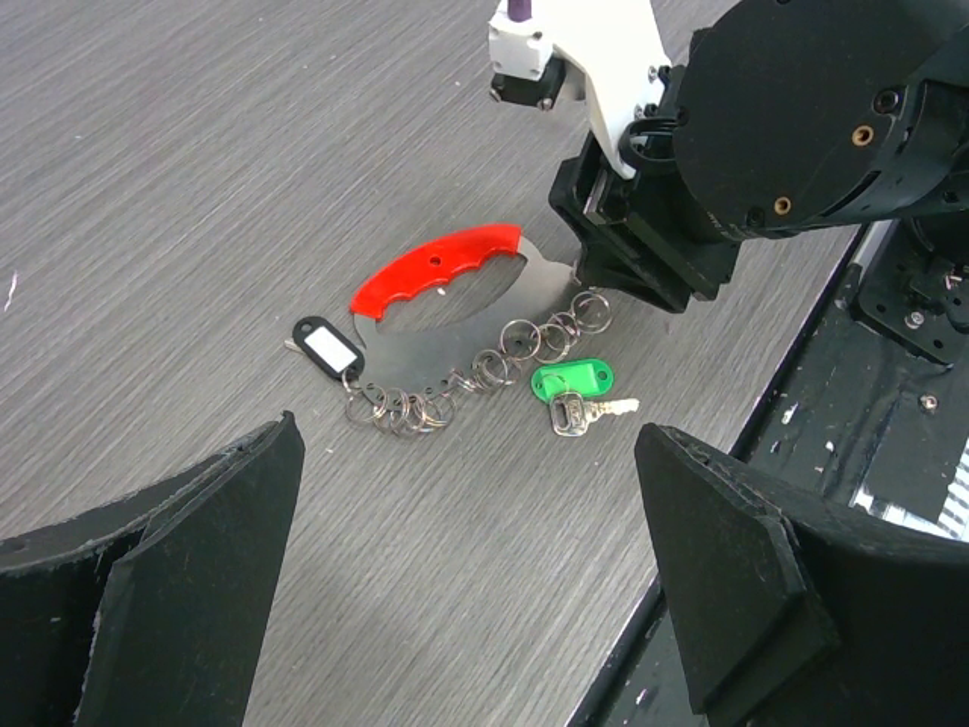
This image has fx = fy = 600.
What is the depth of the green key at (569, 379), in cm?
35.4
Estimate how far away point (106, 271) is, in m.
0.337
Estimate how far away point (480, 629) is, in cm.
28.5
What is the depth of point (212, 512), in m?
0.099
